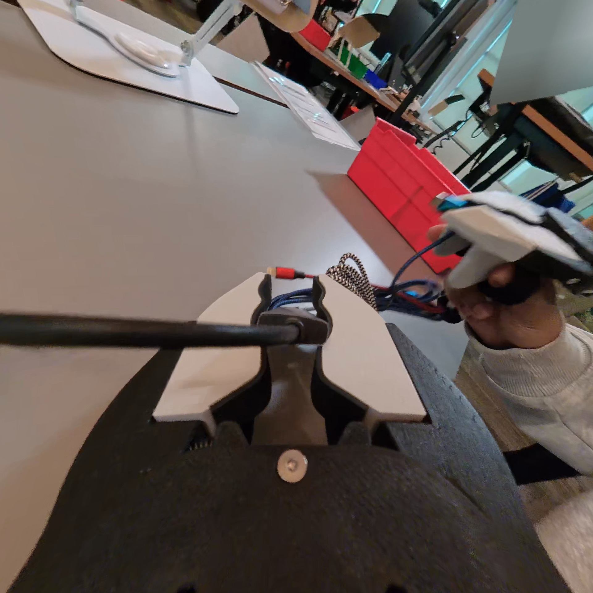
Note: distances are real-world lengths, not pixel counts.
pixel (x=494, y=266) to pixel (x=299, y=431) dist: 18.2 cm
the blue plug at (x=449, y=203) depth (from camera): 16.7 cm
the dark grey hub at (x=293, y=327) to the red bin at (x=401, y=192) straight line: 45.3 cm
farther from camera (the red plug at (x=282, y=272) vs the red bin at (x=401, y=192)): the red bin
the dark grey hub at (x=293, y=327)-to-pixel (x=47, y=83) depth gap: 14.3 cm
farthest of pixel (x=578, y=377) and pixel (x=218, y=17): pixel (x=218, y=17)
